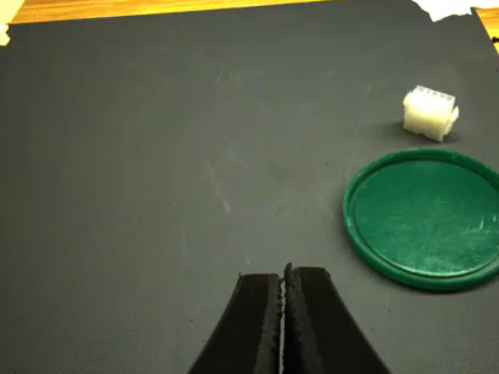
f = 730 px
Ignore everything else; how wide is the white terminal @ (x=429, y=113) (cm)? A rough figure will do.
Roughly 3 centimetres

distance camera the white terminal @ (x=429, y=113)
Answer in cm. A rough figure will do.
Roughly 37 centimetres

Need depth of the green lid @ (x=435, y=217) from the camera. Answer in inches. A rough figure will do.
Roughly 13 inches

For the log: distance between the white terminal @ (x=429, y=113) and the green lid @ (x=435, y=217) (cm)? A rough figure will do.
Roughly 6 centimetres

